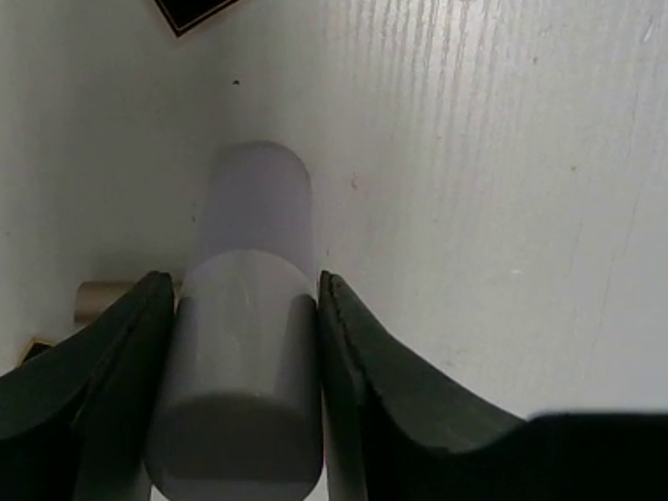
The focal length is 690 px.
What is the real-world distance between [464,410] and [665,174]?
173 millimetres

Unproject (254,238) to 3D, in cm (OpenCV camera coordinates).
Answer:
(-1.8, -0.3, 14.9)

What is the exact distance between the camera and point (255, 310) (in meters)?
0.126

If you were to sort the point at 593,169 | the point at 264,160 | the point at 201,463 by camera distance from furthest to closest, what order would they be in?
the point at 593,169, the point at 264,160, the point at 201,463

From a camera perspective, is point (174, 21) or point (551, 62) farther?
point (551, 62)

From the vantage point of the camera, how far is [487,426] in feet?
0.246

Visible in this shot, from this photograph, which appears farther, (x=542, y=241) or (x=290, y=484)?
(x=542, y=241)

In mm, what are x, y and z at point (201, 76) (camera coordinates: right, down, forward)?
(-39, -52, 199)

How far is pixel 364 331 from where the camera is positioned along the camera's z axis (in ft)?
0.356

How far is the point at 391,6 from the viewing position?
0.194 metres

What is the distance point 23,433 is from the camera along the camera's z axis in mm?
62

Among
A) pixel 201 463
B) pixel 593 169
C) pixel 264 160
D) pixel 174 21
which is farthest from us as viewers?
pixel 593 169

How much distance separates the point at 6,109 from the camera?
0.200 m

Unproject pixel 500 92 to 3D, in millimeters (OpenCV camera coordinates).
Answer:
(49, -47, 207)

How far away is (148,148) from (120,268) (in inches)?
1.71

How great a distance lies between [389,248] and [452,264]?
0.072ft

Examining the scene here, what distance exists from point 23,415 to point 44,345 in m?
0.177

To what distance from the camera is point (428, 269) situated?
0.232m

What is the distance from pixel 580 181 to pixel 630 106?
27 mm

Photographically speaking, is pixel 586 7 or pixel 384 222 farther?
pixel 384 222

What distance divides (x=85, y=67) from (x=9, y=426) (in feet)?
0.506

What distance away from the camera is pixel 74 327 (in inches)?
9.23

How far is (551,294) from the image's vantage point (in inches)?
9.40
